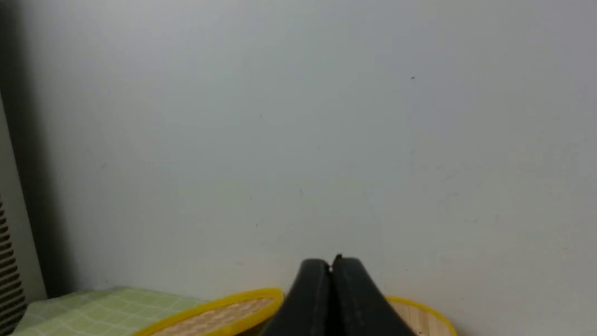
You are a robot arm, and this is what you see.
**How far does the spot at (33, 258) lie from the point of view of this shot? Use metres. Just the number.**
1.070

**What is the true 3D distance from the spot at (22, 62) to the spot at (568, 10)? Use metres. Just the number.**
1.007

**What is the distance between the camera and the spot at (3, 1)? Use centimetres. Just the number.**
104.2

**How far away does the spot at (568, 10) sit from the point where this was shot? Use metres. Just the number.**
0.549

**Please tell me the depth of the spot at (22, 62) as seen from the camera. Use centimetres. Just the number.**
106.1

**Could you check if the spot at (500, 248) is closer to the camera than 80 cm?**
yes

